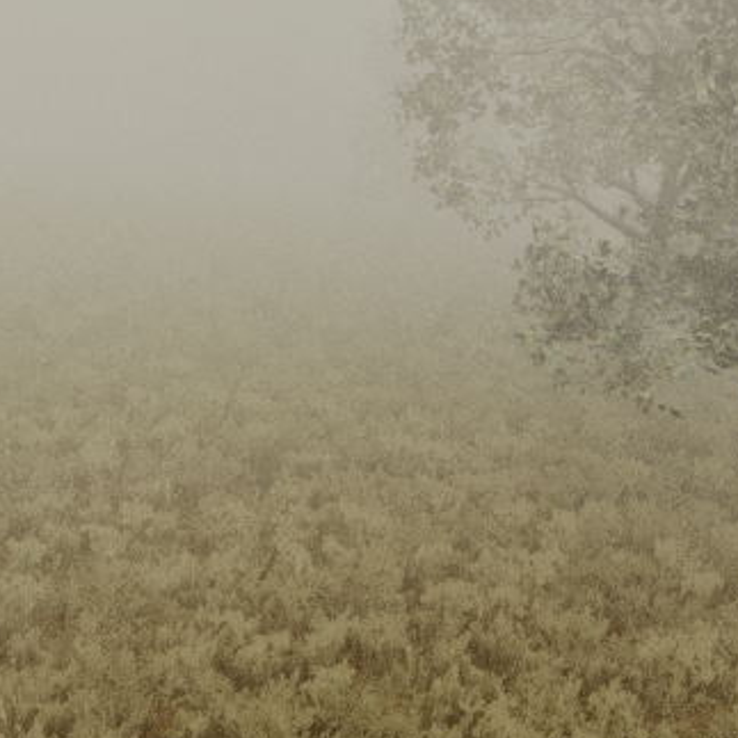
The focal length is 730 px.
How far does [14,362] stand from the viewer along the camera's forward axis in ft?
42.1

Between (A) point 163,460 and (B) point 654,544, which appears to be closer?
(B) point 654,544

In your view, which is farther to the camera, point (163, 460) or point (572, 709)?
point (163, 460)

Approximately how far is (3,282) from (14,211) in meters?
13.1

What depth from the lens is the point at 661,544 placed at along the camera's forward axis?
29.8 ft

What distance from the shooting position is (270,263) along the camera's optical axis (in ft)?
77.2

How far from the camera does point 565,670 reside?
7275mm

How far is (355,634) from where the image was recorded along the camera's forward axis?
23.5 feet

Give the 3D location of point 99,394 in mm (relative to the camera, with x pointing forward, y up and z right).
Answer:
(11818, -296, -4184)

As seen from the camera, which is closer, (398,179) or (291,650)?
(291,650)

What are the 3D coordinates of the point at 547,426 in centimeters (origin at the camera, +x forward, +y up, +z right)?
(1255, -88, 304)

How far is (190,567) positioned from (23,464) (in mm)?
2820

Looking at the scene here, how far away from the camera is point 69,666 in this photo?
20.4ft

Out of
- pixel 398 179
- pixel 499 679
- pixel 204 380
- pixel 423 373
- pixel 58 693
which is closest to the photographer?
pixel 58 693

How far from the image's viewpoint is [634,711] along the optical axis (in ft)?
23.1

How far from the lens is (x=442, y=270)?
1047 inches

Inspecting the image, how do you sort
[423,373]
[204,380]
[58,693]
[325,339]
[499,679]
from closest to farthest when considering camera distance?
[58,693]
[499,679]
[204,380]
[423,373]
[325,339]

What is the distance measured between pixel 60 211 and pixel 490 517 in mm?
23050

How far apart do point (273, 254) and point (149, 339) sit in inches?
506

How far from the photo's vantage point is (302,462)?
10869 millimetres

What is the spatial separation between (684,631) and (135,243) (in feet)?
66.7

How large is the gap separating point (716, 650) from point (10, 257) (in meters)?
19.4

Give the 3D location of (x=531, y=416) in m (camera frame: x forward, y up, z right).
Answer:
(12.62, -0.74, 2.78)
